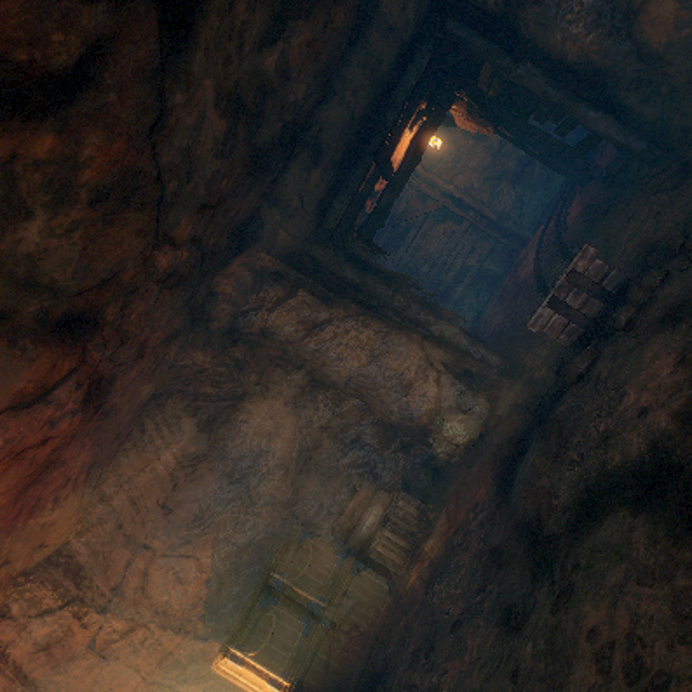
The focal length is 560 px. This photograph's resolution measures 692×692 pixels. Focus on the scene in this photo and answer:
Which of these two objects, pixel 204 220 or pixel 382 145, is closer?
pixel 204 220

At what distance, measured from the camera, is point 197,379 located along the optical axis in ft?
31.8

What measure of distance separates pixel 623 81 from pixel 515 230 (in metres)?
8.66

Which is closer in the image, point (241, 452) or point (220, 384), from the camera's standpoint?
point (220, 384)

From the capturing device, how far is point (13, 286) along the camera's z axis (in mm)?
4517

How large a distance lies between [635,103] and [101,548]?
11321 mm

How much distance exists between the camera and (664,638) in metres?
3.03

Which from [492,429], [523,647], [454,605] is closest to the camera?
[523,647]

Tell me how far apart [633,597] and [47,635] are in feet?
27.7

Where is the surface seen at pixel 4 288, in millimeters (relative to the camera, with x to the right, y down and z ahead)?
(-2695, -427, 4432)

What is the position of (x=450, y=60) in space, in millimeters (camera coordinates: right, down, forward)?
(1823, -4939, 10432)

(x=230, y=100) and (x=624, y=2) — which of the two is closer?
(x=230, y=100)

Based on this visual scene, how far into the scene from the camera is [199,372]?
9668 millimetres

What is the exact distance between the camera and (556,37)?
30.0 feet

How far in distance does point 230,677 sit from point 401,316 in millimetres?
6613

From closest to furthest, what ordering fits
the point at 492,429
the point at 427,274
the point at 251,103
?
the point at 251,103 < the point at 492,429 < the point at 427,274

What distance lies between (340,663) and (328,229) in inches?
288

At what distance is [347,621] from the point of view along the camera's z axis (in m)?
7.47

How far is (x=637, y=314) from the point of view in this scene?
591cm

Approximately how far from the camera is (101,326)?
6118 millimetres

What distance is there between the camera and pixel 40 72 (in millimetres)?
3349

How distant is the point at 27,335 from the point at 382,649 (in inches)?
230

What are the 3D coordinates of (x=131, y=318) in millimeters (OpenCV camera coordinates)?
(-2517, -290, 6569)
